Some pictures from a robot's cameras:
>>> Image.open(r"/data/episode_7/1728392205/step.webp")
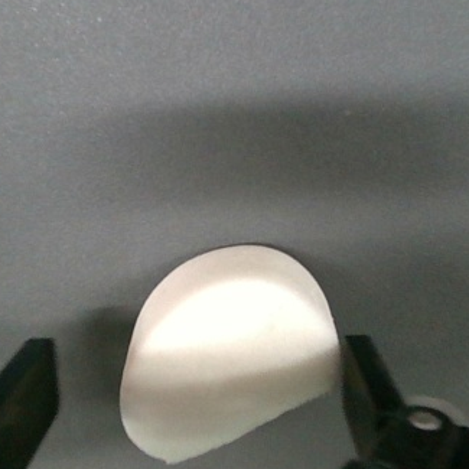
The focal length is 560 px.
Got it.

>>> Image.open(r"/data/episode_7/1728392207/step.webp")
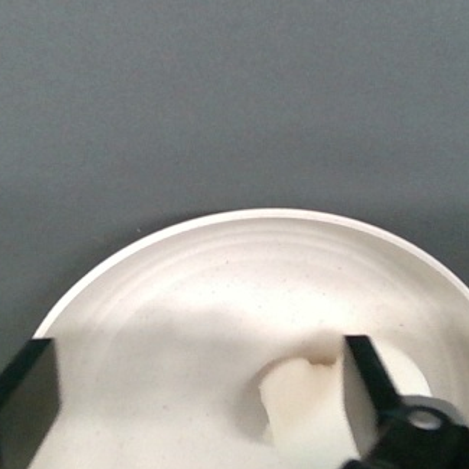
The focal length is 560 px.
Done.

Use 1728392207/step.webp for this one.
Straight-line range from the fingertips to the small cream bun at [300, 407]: 6.4 cm.
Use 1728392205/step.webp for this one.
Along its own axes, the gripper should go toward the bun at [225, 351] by 0.8 cm right and 1.9 cm up.
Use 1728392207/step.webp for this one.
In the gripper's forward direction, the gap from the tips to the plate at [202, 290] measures 5.3 cm.
